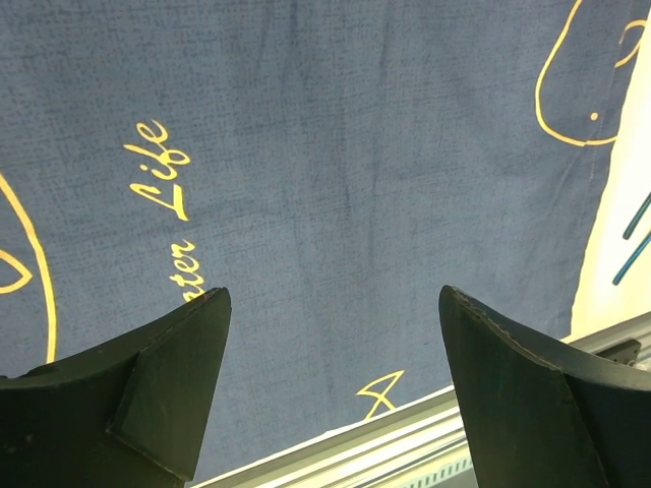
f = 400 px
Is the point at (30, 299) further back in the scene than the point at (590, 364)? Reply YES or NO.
YES

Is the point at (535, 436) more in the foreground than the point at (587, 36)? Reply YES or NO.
YES

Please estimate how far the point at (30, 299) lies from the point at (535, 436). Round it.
26 centimeters

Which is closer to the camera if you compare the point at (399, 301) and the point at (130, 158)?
The point at (130, 158)

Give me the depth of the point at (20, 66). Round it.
18 centimeters

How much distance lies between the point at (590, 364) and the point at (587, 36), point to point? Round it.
32 centimeters

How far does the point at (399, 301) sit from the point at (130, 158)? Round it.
23 centimeters

